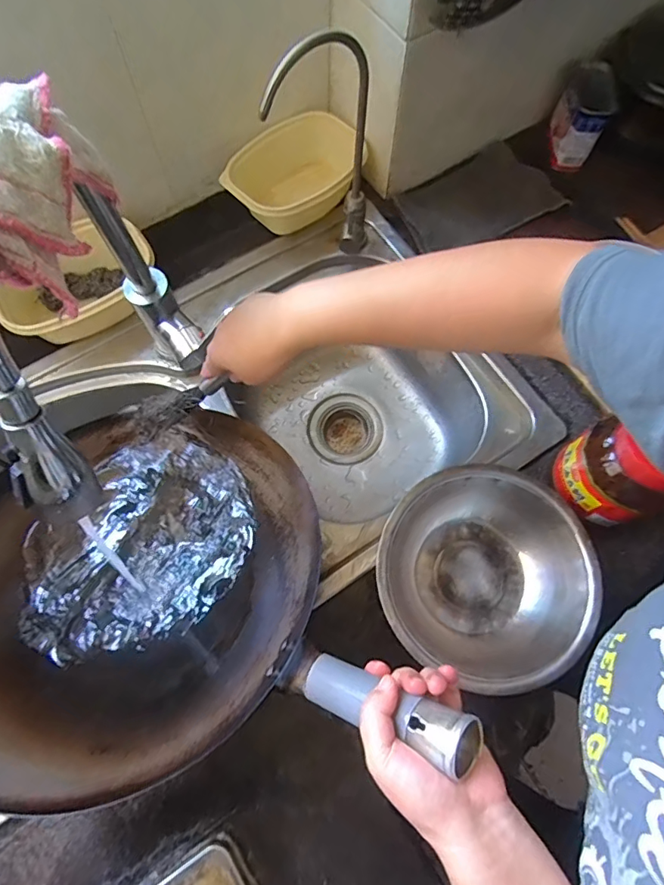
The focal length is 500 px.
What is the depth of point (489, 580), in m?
0.461
